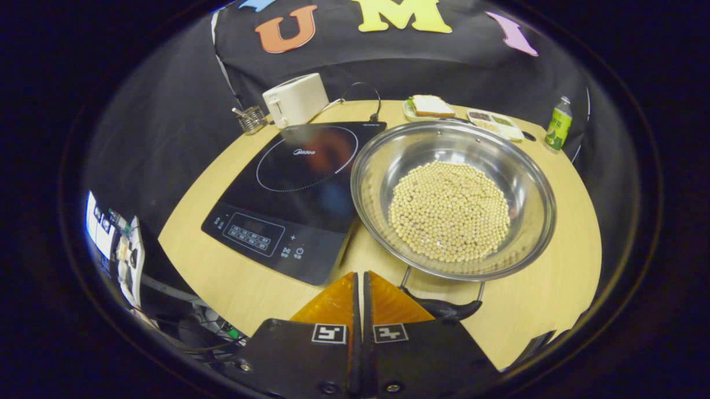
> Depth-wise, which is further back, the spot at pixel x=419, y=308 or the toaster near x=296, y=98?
the toaster near x=296, y=98
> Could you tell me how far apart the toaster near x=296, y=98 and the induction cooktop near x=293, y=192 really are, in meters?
0.368 meters
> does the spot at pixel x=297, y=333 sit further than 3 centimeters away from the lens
yes
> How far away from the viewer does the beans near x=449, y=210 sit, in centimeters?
23.7 centimeters
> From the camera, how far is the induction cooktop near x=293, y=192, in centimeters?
25.7 centimeters
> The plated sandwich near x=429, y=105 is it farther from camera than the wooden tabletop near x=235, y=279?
yes
